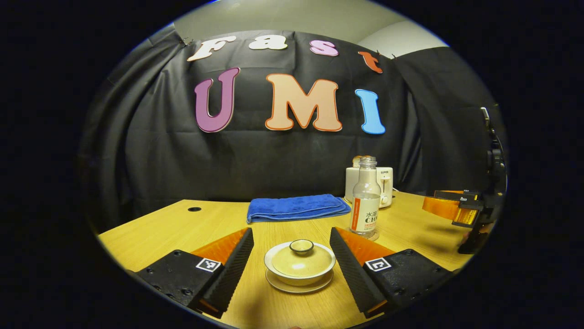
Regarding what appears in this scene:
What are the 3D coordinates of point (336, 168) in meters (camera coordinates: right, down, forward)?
(0.200, 0.009, 0.619)

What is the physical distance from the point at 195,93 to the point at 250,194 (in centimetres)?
60.1

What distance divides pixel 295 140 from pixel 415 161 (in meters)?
0.725

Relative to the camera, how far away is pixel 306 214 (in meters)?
0.407

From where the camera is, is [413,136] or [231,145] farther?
[413,136]

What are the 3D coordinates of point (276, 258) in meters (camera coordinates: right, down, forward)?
(-0.015, 0.111, 0.126)

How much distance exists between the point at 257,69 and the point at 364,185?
27.53 inches

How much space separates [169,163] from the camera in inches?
19.12

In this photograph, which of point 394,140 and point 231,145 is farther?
point 394,140

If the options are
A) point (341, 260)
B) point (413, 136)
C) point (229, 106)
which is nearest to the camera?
point (341, 260)

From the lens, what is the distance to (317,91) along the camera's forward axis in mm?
574

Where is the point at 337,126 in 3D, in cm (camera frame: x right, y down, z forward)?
(20.7, -20.6, 60.5)

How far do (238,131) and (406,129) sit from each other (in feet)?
2.917

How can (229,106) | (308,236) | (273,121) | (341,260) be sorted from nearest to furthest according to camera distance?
(341,260) → (308,236) → (229,106) → (273,121)

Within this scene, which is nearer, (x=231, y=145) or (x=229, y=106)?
(x=229, y=106)

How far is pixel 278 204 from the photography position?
1.637 feet

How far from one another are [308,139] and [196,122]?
20.10 inches

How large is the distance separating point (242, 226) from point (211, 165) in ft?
1.182

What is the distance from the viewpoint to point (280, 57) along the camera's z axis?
54.9cm

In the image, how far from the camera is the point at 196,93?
49.5 cm

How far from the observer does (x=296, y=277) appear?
0.100 metres

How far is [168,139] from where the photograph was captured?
0.475 metres

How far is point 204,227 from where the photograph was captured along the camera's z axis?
11.89 inches
